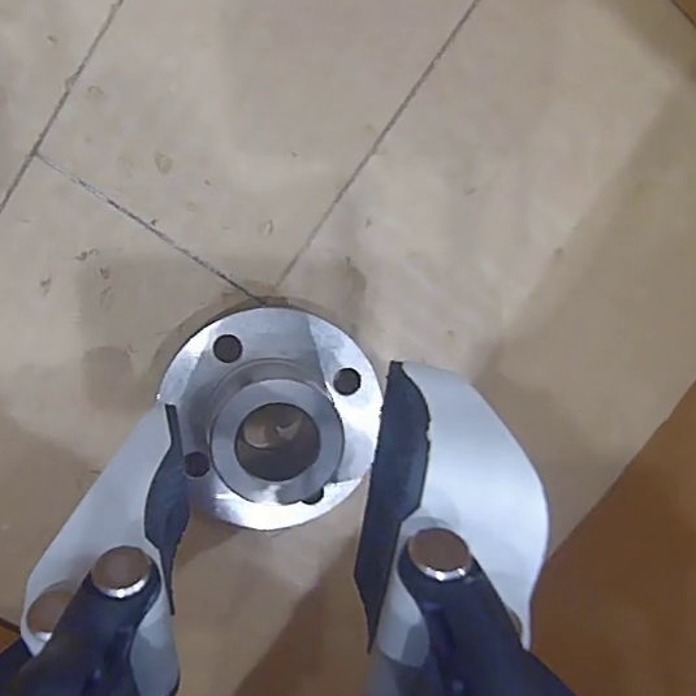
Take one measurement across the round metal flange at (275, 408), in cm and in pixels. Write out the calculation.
Real size ≈ 5.4 cm
Edge pixels: (245, 310), (310, 518)
Size in pixels = √((310 − 245)² + (518 − 310)²) = 218 px
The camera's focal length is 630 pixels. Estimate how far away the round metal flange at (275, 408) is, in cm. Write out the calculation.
Distance = focal length × real size / size in pixels = 630 × 5.4 / 218 = 15.6 cm
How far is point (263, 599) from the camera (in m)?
0.17
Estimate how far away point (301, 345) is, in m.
0.15
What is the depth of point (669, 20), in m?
0.13
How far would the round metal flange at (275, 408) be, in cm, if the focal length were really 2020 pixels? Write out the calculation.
Distance = focal length × real size / size in pixels = 2020 × 5.4 / 218 = 50.0 cm
